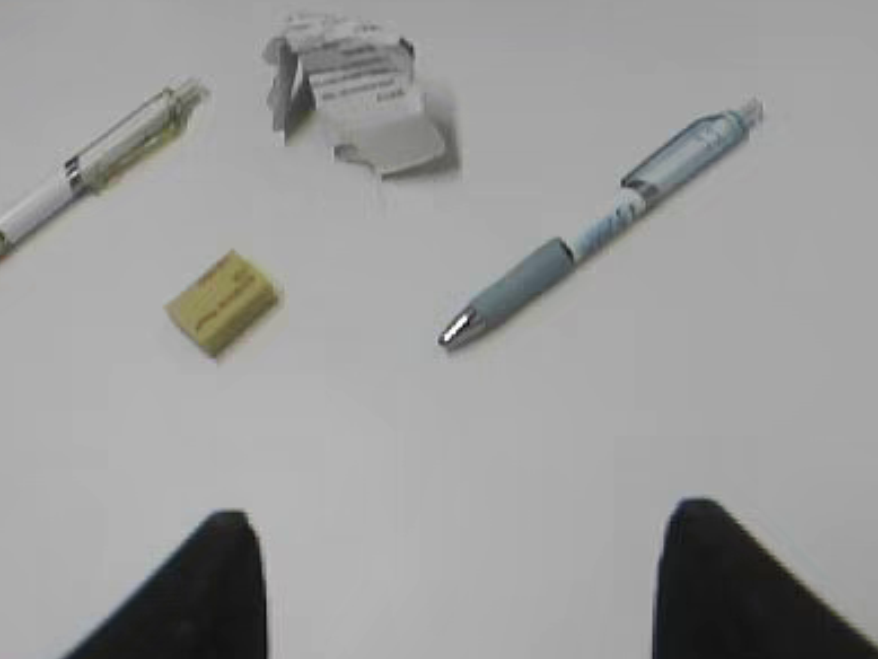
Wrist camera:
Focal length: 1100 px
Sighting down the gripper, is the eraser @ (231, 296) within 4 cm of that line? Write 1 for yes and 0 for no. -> 0
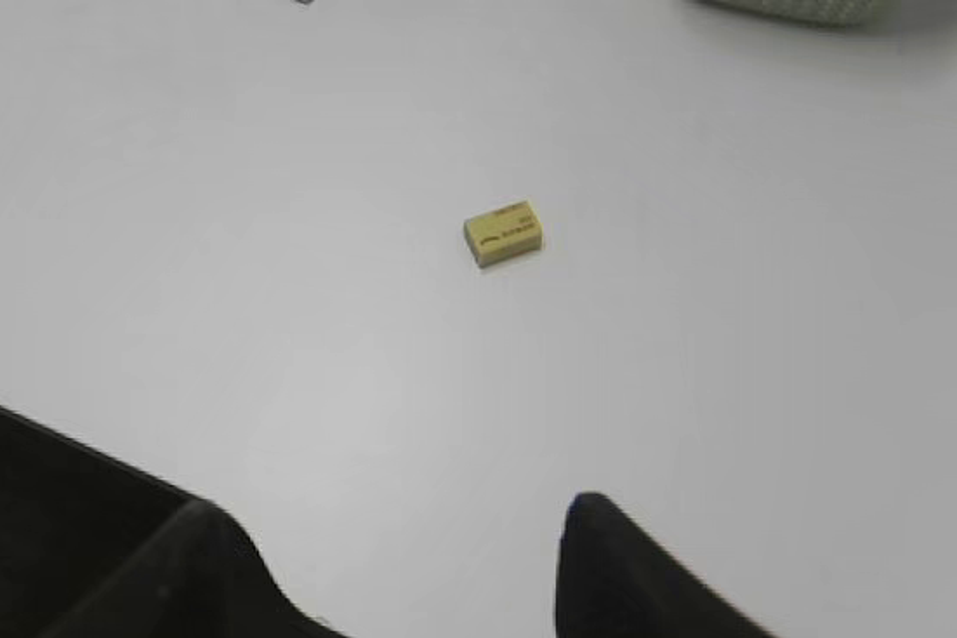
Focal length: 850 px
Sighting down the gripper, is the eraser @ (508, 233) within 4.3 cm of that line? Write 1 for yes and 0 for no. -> 0
